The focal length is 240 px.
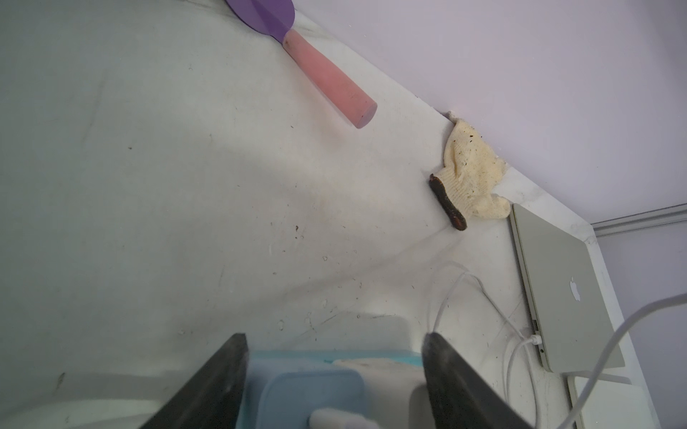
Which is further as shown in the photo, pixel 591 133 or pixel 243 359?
pixel 591 133

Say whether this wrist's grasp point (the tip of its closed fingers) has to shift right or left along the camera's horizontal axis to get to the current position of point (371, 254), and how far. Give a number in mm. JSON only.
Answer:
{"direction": "right", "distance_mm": 29}

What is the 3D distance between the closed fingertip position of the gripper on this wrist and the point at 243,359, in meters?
0.04

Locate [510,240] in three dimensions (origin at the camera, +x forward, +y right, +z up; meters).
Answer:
(0.361, 0.257, -0.040)

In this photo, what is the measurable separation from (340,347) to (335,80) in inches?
8.05

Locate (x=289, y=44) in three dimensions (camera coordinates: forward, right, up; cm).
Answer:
(22.3, -4.6, 14.5)

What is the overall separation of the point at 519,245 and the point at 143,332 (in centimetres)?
43.2

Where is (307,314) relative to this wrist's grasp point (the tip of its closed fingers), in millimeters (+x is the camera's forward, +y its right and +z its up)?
(71, -22, -16)

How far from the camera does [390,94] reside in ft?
0.99

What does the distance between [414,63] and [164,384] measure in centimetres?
37.4

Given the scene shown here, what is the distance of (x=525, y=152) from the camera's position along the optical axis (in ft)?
1.43

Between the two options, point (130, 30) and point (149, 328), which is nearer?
point (149, 328)

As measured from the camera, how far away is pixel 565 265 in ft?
1.36

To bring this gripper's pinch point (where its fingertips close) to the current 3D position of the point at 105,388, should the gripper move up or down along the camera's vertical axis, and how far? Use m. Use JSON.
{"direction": "down", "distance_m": 0.024}

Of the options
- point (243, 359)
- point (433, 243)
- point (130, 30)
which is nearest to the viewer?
point (243, 359)

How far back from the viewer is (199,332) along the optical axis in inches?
5.18

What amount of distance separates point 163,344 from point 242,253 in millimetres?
57

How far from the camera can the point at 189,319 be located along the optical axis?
131mm

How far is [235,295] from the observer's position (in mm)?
146

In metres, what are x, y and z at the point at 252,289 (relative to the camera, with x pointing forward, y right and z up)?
(0.152, -0.055, -0.046)

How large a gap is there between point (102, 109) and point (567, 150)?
617mm

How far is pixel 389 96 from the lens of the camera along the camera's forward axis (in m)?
0.30

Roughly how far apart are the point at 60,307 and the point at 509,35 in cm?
43.5

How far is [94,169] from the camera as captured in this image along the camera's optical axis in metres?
0.13

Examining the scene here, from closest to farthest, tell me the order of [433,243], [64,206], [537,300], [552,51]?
[64,206] < [433,243] < [552,51] < [537,300]

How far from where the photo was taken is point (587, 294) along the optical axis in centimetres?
43.2

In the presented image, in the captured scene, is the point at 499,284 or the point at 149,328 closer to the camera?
the point at 149,328
